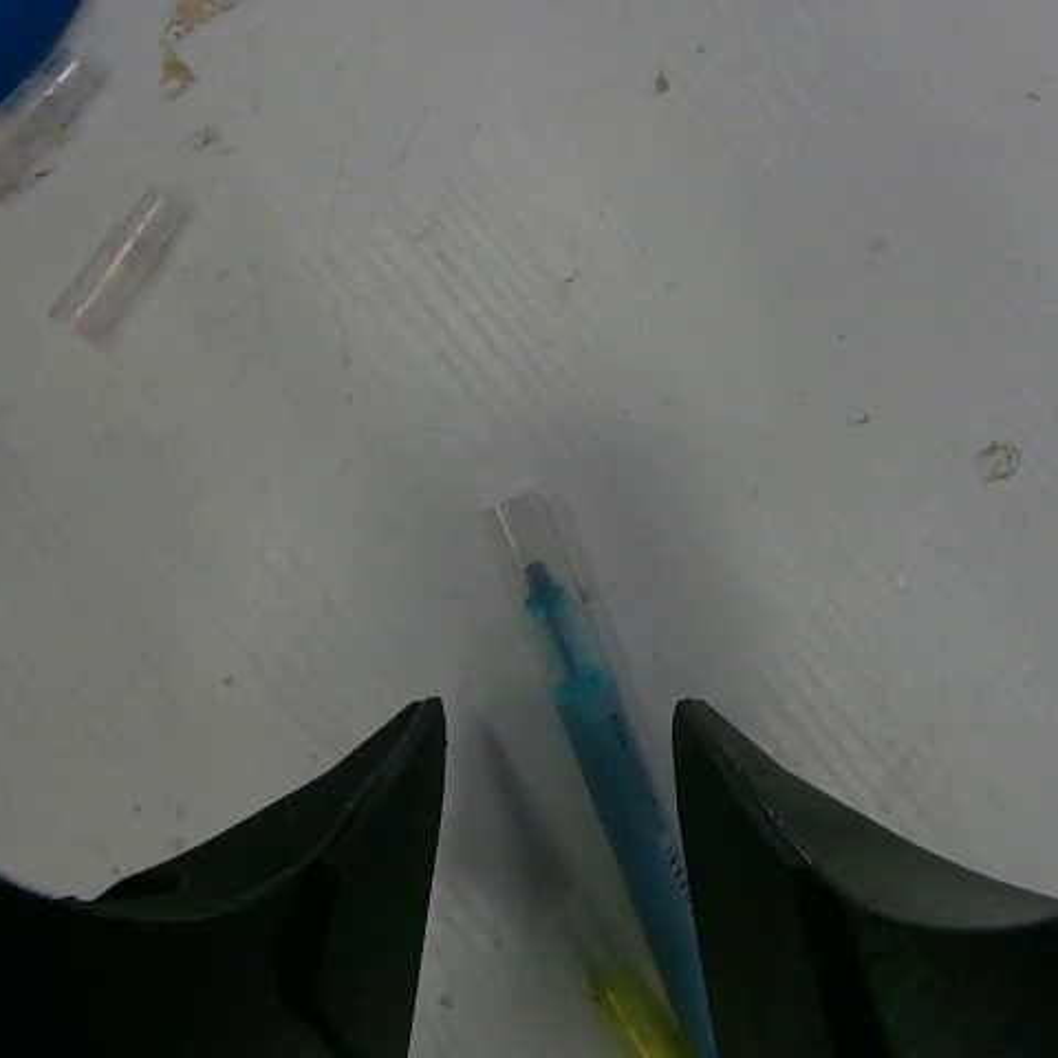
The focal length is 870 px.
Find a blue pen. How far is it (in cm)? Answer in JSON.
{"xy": [646, 849], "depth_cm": 16.4}
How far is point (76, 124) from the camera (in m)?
0.176
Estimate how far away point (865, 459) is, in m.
0.165
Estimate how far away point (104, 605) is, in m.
0.174
